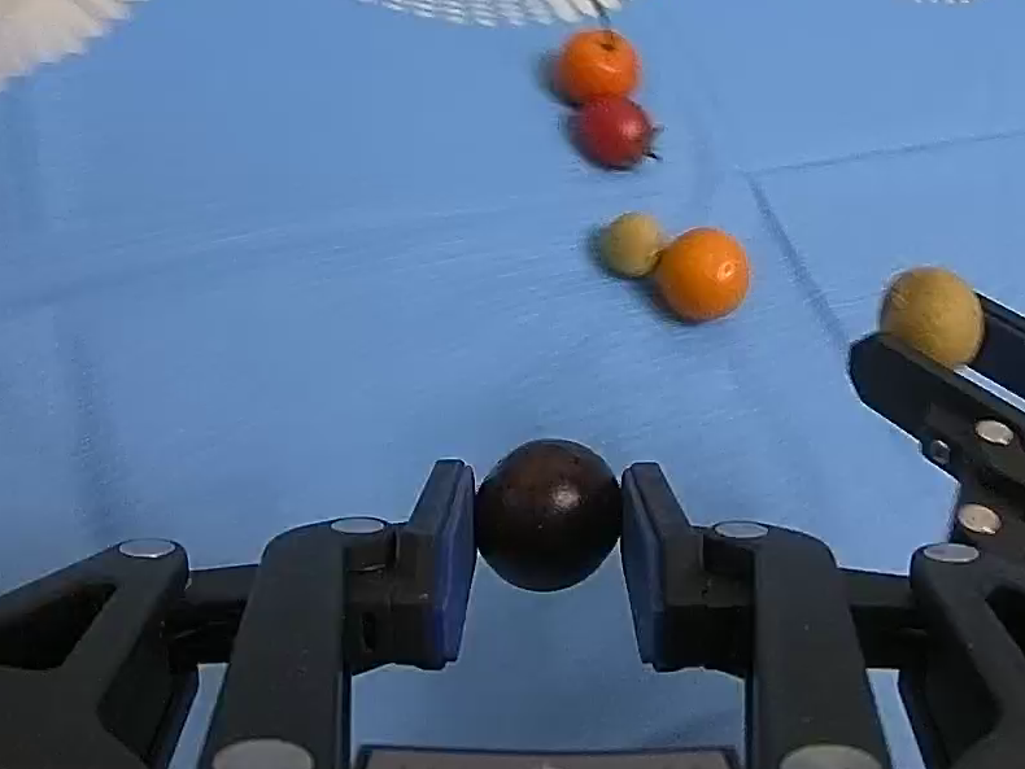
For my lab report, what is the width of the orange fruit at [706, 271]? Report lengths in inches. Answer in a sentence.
A grasp on the orange fruit at [706, 271] requires a jaw opening of about 1.5 inches.
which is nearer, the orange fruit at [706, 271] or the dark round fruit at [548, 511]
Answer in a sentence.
Comparing the orange fruit at [706, 271] with the dark round fruit at [548, 511], the nearer to the camera is the dark round fruit.
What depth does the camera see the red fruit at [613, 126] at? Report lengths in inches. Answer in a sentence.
The image puts the red fruit at [613, 126] at a depth of 16.6 inches.
